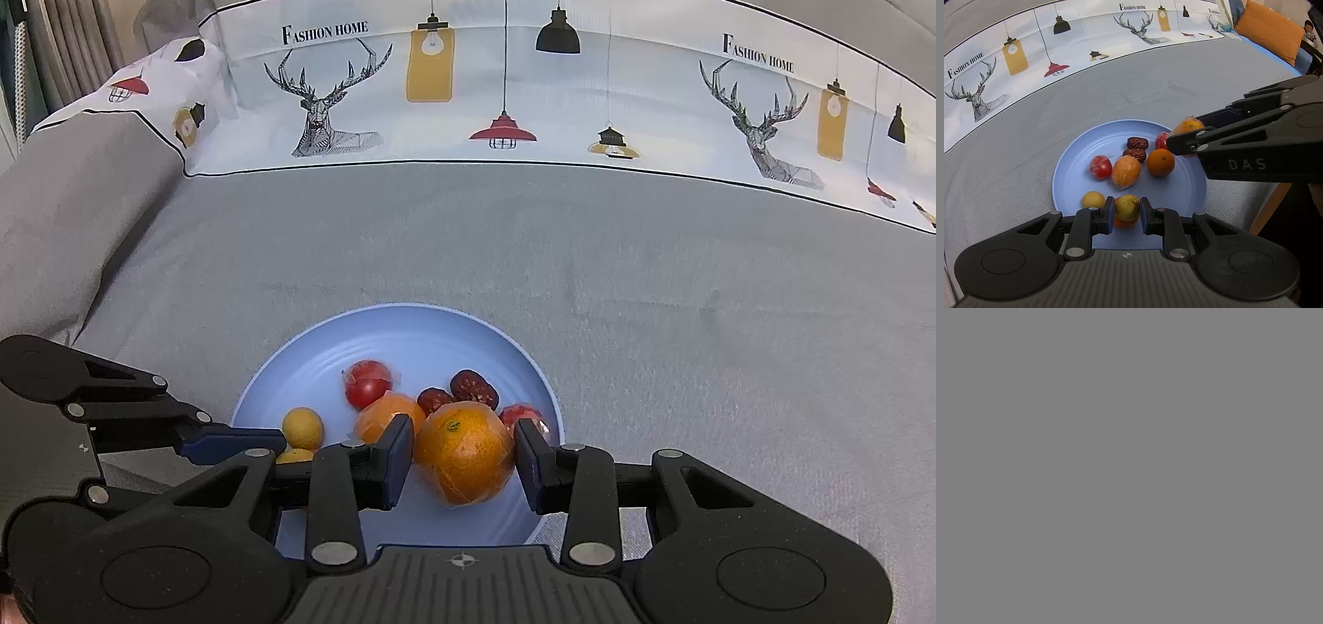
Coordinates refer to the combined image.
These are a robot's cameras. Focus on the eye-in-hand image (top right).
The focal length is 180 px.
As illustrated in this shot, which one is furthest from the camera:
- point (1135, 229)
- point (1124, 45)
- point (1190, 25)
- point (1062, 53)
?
point (1190, 25)

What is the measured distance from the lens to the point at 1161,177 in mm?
236

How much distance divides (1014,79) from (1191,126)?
494mm

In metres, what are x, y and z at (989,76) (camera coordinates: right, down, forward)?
(-0.402, -0.235, 0.350)

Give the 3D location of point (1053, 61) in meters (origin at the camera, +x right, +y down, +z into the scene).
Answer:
(-0.230, -0.290, 0.439)

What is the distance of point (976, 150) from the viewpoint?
0.27 m

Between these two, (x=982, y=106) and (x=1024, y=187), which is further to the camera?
(x=982, y=106)

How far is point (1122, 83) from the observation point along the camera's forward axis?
377 mm

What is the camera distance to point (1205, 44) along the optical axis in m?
0.58

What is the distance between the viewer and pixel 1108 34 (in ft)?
1.66

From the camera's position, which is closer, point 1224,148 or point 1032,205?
point 1224,148

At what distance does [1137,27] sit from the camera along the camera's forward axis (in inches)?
21.63

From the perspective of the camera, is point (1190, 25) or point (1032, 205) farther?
point (1190, 25)

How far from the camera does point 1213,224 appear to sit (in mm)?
81

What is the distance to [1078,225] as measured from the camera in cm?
8.2

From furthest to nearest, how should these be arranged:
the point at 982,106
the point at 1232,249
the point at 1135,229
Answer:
the point at 982,106 → the point at 1135,229 → the point at 1232,249

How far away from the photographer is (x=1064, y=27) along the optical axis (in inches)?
16.34

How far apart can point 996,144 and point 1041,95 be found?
161mm

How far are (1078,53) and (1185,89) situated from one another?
1.145 feet

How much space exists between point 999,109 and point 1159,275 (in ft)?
1.59

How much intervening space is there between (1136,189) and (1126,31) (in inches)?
23.53

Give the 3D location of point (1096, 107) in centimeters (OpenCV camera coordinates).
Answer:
(-6.4, -9.7, 32.9)

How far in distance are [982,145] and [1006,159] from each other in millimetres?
102
